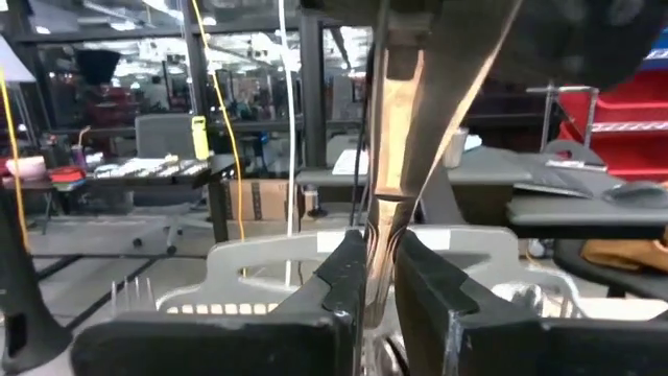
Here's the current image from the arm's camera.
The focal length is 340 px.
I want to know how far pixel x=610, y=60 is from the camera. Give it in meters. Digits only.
0.08
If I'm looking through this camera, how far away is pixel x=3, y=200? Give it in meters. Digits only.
1.44
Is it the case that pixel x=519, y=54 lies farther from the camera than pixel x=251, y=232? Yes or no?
no
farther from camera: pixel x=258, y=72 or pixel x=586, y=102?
pixel x=258, y=72
